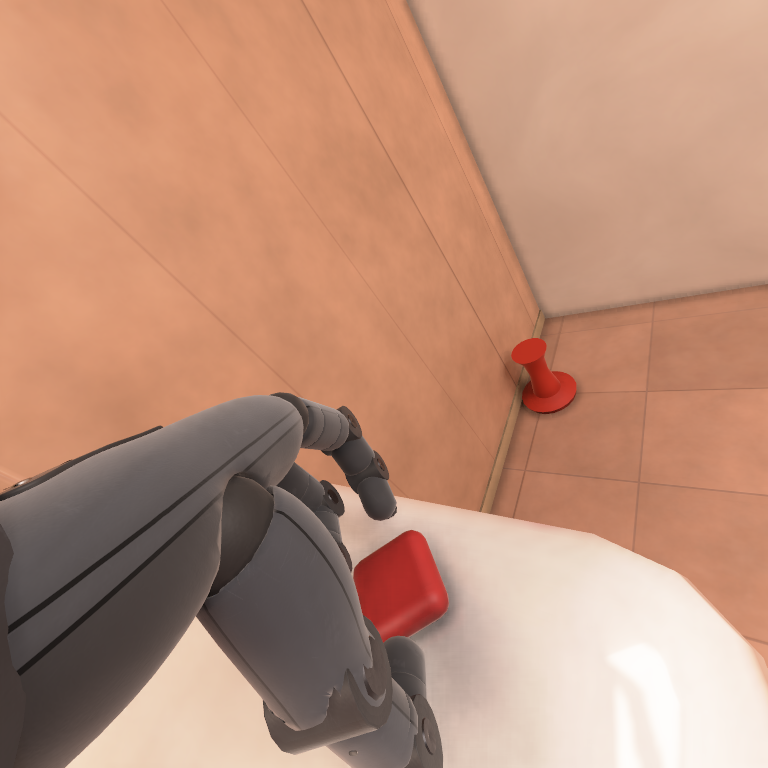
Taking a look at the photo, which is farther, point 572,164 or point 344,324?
point 572,164

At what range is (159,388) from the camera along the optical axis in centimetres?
52.9

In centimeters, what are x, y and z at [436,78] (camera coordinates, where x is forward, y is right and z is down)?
(108.5, 14.6, -84.8)

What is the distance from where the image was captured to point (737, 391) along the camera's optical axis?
3.350 feet

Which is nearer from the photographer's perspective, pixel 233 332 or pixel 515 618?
pixel 515 618

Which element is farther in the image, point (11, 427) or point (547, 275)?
point (547, 275)

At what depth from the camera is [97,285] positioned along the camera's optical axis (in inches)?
18.99

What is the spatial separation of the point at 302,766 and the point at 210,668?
0.079 meters

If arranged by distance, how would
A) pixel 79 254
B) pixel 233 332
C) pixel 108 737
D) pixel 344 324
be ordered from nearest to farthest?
pixel 108 737, pixel 79 254, pixel 233 332, pixel 344 324

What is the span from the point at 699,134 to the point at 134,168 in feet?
4.083

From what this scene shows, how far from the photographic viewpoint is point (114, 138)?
503 millimetres

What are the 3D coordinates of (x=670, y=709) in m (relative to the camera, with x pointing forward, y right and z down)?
(0.111, 0.081, 0.092)

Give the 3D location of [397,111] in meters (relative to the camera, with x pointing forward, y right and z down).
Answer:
(0.947, 0.033, -0.660)

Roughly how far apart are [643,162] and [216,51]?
1066mm

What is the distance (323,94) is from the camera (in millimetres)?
773

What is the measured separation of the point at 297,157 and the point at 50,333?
50.1cm

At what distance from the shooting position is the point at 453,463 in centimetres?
105.9

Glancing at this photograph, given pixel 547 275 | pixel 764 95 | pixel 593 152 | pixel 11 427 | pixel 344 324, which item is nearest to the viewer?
pixel 11 427

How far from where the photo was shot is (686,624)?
5.02 inches

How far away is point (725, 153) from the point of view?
0.976 metres

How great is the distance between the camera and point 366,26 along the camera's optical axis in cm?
87.7

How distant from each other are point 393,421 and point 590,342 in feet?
2.985
